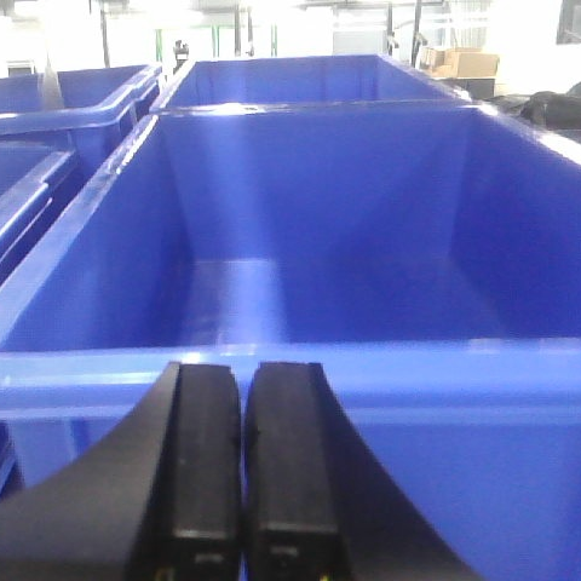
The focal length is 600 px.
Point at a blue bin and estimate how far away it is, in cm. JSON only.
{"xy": [366, 78], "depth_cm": 104.0}
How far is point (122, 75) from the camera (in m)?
0.84
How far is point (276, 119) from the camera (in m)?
0.62
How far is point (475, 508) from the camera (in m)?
0.23
